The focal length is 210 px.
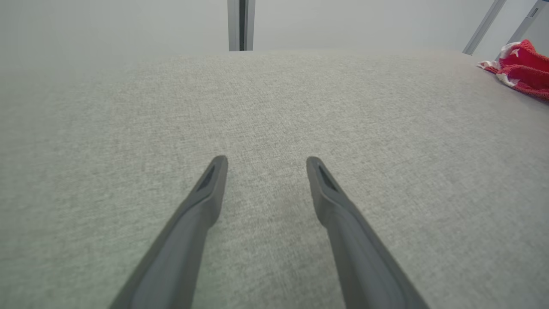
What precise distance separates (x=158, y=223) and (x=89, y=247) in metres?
0.028

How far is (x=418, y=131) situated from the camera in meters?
0.165

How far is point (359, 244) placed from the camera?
0.206ft

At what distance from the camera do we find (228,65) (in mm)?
219

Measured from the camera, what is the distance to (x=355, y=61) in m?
0.260

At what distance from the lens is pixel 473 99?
0.731 ft

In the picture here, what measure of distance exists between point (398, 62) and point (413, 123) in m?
0.145

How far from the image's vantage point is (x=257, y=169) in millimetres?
123

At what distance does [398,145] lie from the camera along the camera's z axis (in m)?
0.151

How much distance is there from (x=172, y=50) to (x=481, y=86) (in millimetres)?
599

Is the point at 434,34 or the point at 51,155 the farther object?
the point at 434,34

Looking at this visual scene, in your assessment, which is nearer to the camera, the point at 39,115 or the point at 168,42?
the point at 39,115

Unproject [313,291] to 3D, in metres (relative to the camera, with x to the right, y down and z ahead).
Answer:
(0.016, 0.058, 0.084)

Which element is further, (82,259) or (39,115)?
(39,115)

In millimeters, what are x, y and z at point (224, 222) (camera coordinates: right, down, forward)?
(-23, 35, 99)

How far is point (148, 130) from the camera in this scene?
0.140 m

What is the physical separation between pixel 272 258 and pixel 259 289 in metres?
0.013
